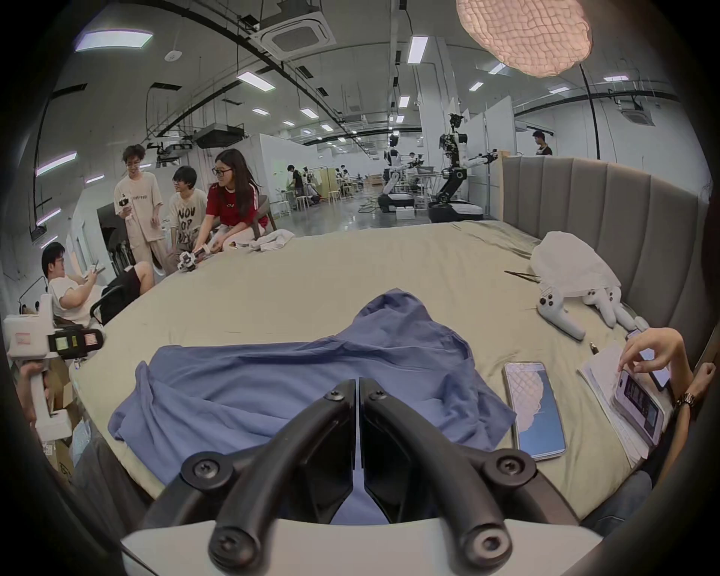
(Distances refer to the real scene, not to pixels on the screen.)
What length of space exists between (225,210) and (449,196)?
2.46m

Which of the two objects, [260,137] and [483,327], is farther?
[260,137]

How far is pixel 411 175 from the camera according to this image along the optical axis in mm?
3660

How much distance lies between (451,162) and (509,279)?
8.051 ft

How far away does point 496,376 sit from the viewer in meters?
0.25

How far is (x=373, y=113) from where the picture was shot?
567.1cm

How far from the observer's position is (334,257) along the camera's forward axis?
28.79 inches

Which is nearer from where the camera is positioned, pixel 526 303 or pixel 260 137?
pixel 526 303

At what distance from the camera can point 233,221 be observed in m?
1.42

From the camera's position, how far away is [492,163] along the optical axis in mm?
2419

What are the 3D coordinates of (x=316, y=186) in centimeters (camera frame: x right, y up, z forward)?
(-142.1, 330.5, 628.8)

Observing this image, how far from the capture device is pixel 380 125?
595.6 cm

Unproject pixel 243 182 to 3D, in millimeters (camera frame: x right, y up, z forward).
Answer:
(-844, 772, 1274)

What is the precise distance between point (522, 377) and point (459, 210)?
8.193 ft

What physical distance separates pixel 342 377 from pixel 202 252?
1.37 m

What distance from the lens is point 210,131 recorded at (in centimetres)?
417.6

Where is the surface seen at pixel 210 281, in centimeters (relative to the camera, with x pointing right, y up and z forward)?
(-60.7, 2.9, 72.6)

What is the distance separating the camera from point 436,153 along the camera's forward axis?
4685mm

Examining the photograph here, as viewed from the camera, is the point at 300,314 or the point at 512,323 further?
the point at 300,314

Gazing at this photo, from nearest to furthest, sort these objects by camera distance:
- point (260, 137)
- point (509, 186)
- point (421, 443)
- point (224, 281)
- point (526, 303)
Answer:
point (421, 443) < point (526, 303) < point (224, 281) < point (509, 186) < point (260, 137)

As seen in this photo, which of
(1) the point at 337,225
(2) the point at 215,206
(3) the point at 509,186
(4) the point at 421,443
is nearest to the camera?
(4) the point at 421,443

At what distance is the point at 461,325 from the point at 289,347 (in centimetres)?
31.2

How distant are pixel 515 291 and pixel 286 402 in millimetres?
514
